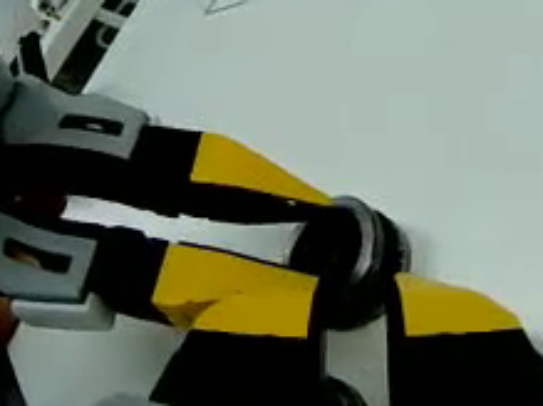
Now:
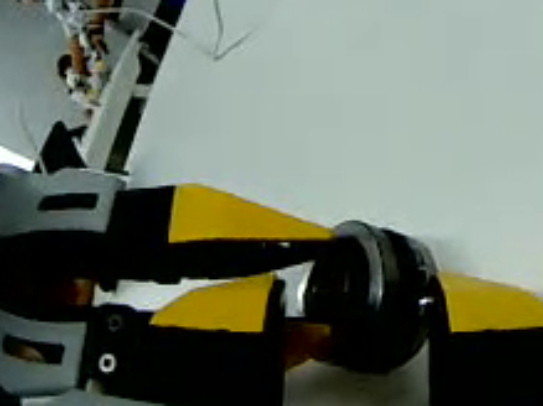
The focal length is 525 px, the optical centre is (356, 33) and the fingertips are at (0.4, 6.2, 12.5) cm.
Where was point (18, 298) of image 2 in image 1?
[11, 201]
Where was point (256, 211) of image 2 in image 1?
[270, 169]
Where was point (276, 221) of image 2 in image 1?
[286, 181]
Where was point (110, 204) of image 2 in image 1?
[135, 135]
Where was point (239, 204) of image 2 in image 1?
[257, 159]
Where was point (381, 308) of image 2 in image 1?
[362, 279]
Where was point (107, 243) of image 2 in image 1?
[126, 170]
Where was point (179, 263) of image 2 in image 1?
[189, 201]
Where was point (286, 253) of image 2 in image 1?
[288, 210]
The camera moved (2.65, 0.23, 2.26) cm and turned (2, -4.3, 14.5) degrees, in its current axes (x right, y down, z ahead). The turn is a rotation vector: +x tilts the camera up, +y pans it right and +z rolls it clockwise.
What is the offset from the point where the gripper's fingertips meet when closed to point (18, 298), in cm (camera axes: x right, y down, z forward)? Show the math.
Match in image 1: (11, 201)
Lens distortion: too large to triangulate
Depth ≈ 13.8 cm
Right of the camera ≈ -11.8 cm
Down from the camera ≈ 9.3 cm
From the fingertips = (right, down, depth) - fingertips = (-11.8, 9.3, 13.8) - (0.4, 6.2, 12.5) = (-12.2, 3.1, 1.3) cm
Between the fingers? no
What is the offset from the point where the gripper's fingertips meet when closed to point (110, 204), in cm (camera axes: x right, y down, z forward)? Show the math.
Match in image 1: (135, 135)
Lens distortion: too large to triangulate
Depth ≈ 14.5 cm
Right of the camera ≈ -7.7 cm
Down from the camera ≈ 5.4 cm
From the fingertips = (right, down, depth) - fingertips = (-7.7, 5.4, 14.5) - (0.4, 6.2, 12.5) = (-8.1, -0.8, 2.0) cm
Between the fingers? no
